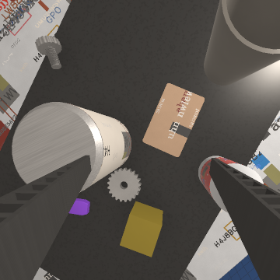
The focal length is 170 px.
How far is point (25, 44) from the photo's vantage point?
0.258m

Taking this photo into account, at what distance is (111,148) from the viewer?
15.0cm

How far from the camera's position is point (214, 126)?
21.7 centimetres

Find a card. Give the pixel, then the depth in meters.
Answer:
(173, 119), 0.225 meters

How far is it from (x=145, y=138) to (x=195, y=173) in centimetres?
8.2

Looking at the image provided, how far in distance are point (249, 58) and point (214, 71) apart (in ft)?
0.205

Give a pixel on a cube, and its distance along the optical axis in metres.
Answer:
(142, 229), 0.196 metres

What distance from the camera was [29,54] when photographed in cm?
25.7

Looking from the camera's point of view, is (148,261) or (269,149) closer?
(269,149)

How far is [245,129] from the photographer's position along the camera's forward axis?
211 millimetres

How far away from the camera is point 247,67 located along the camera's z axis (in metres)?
0.137

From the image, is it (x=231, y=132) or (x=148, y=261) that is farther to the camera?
(x=148, y=261)

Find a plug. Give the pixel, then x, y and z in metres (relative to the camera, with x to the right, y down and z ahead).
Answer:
(80, 207), at (-0.080, 0.092, 0.240)

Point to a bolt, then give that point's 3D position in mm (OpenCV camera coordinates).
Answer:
[50, 49], at (-113, -116, 231)

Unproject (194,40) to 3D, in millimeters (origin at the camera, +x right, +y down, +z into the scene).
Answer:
(72, -129, 219)

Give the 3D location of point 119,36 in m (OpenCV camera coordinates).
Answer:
(-0.026, -0.139, 0.234)

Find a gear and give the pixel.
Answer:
(122,190)

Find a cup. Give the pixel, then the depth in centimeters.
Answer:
[264, 29], 16.2 centimeters

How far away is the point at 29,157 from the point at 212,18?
0.843ft

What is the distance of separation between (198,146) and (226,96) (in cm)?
7.4

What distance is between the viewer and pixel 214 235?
0.221m

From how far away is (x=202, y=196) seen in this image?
0.727ft
